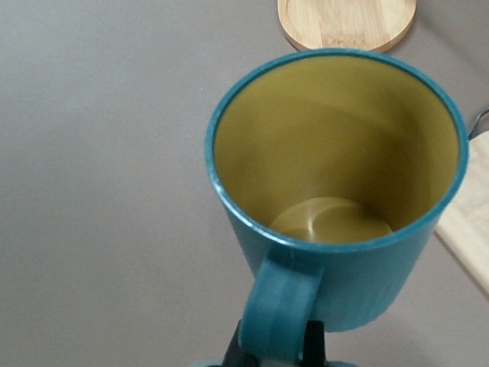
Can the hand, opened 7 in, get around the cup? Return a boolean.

True

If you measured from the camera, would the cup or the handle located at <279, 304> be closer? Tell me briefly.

Should be the handle.

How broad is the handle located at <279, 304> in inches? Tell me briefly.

Looks like 0.7 in.

